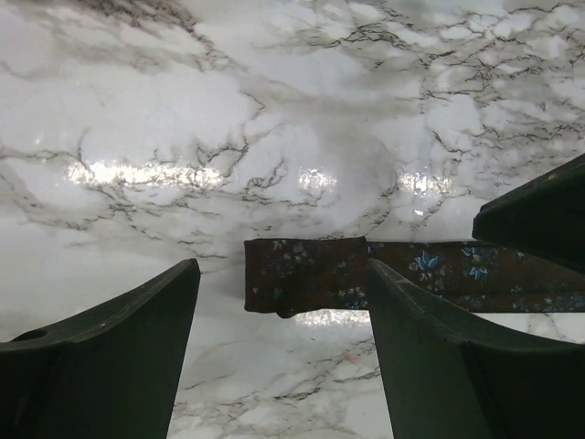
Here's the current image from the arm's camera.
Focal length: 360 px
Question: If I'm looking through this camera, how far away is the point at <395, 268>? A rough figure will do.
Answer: About 0.23m from the camera.

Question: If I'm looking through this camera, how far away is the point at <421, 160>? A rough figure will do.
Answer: About 0.24m from the camera.

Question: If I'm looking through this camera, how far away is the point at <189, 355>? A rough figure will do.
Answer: About 0.22m from the camera.

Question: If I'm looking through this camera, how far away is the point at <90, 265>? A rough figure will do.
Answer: About 0.20m from the camera.

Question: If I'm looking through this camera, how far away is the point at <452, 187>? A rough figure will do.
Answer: About 0.25m from the camera.

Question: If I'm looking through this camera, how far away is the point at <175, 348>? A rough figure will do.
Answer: About 0.12m from the camera.

